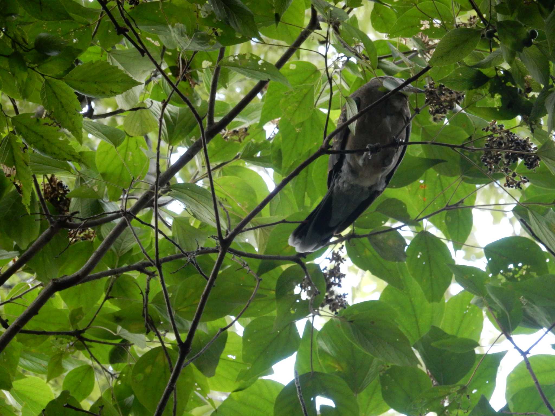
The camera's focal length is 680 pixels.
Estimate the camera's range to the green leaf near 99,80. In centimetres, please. About 80.2 centimeters.
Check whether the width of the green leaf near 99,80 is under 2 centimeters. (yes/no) No.
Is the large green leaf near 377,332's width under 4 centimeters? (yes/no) No.
